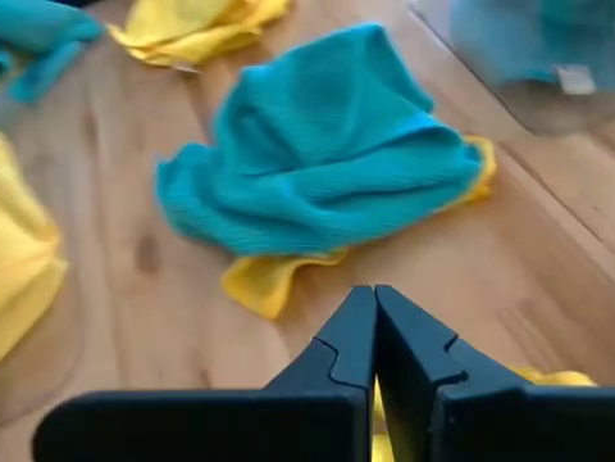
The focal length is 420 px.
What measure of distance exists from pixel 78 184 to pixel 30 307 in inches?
4.85

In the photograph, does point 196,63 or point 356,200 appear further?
point 196,63

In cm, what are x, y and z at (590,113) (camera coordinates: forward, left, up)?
(26.5, -18.9, 7.9)

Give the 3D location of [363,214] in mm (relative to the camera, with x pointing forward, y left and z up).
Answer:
(230, -31, 9)

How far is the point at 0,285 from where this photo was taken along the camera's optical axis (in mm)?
251

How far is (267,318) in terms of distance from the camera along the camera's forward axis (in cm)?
24.5

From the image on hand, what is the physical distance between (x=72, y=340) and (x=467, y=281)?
24.6 cm

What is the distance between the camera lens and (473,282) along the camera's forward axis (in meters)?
0.224

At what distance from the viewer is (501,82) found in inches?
11.67

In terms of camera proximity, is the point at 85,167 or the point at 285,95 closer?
the point at 285,95

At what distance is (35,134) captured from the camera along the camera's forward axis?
418 mm

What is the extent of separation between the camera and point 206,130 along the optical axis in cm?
35.6

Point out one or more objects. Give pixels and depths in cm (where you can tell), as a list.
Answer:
- teal towel (324, 153): 25.1 cm
- yellow towel (381, 447)

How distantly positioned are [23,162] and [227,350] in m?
0.295

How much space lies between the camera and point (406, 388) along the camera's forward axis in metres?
0.072

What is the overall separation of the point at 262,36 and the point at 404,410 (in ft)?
1.354

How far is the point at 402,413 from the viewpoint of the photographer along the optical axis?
76mm
